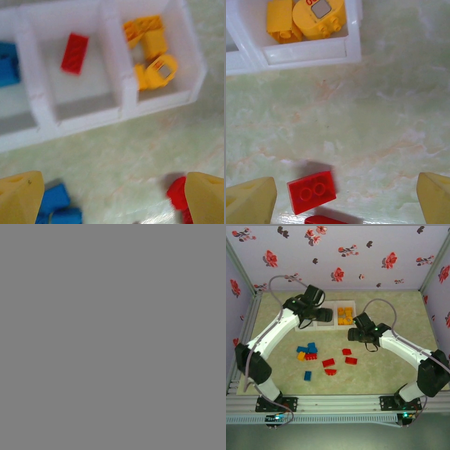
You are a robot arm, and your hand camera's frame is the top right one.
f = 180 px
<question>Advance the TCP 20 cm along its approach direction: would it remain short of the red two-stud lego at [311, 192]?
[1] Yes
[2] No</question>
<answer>2</answer>
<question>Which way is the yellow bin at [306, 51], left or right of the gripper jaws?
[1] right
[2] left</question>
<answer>2</answer>
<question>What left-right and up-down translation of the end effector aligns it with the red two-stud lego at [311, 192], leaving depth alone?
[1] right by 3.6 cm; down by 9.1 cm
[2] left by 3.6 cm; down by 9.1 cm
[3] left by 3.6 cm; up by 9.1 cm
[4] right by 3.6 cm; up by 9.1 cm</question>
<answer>2</answer>
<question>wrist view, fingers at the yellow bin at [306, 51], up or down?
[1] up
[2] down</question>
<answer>1</answer>
